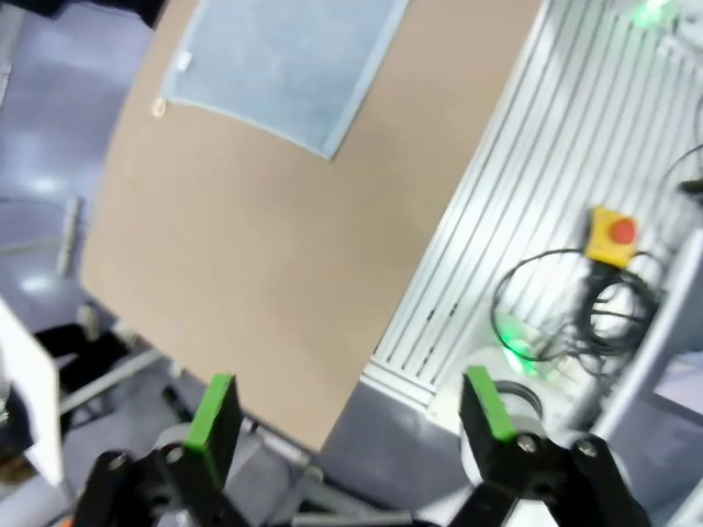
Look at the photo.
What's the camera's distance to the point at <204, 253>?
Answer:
approx. 61.2 centimetres
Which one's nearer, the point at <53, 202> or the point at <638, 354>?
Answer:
the point at <638, 354>
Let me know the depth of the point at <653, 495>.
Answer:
approx. 53.3 centimetres
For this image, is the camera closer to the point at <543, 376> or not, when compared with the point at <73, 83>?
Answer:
yes
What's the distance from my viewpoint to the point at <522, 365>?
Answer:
approx. 57.4 centimetres
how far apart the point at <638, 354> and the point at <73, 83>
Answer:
approx. 273.8 centimetres
